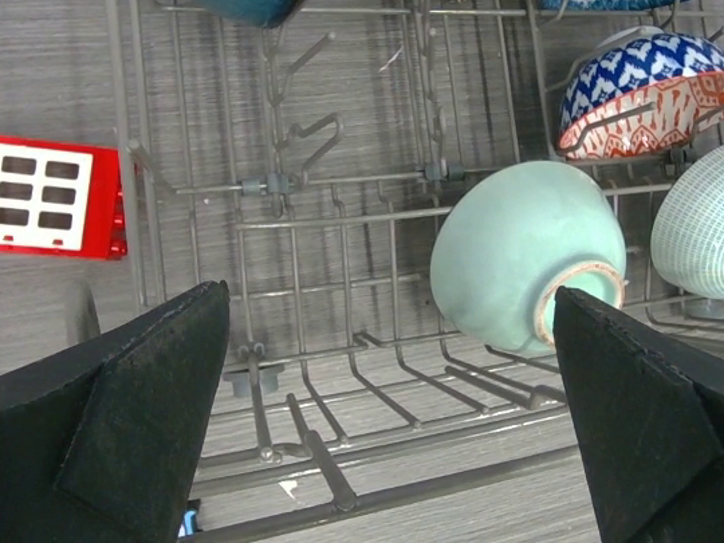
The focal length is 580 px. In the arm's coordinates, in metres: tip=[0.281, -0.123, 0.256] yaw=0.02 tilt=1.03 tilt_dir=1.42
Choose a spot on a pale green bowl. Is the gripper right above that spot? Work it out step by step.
Pale green bowl: pixel (531, 240)
Where the gripper would land: (303, 298)
Offset right in the image ≈ 0.108 m
Offset up in the image ≈ 0.030 m
Image right, in the arm's axes = (cos(yaw), sin(yaw)) = (cos(0.02), sin(0.02)) = (1.000, 0.020)
Image up, in the arm's axes = (-sin(yaw), cos(yaw)) = (-0.020, 1.000)
Move = offset right · image right + offset up · image up = 0.108 · (1.000, 0.020) + 0.030 · (-0.020, 1.000) = (0.107, 0.032) m
New position = tip + move = (0.281, -0.123) + (0.107, 0.032) = (0.388, -0.091) m
Length of the move = √(0.107² + 0.032²) = 0.112 m
Lined up (within 0.02 m)? 0.112 ≥ 0.02, so no
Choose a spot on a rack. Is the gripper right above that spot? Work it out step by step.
Rack: pixel (247, 133)
Where the gripper would land: (303, 298)
Offset right in the image ≈ -0.037 m
Offset up in the image ≈ 0.109 m
Image right, in the arm's axes = (cos(yaw), sin(yaw)) = (cos(0.02), sin(0.02)) = (1.000, 0.020)
Image up, in the arm's axes = (-sin(yaw), cos(yaw)) = (-0.020, 1.000)
Move = offset right · image right + offset up · image up = -0.037 · (1.000, 0.020) + 0.109 · (-0.020, 1.000) = (-0.039, 0.108) m
New position = tip + move = (0.281, -0.123) + (-0.039, 0.108) = (0.242, -0.015) m
Length of the move = √((-0.039)² + 0.108²) = 0.115 m
Lined up (within 0.02 m)? 0.115 ≥ 0.02, so no
